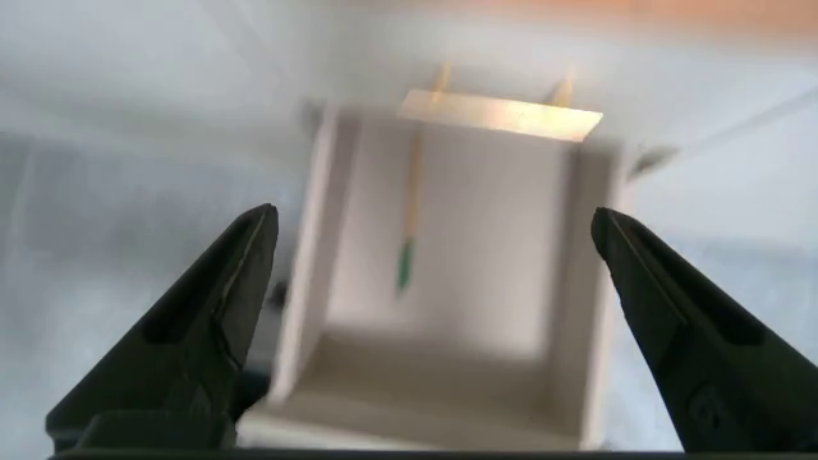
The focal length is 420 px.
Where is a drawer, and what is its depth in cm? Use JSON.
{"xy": [453, 364], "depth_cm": 57.0}
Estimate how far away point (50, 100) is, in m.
0.56
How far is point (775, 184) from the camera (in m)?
0.50
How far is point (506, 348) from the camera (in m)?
0.57
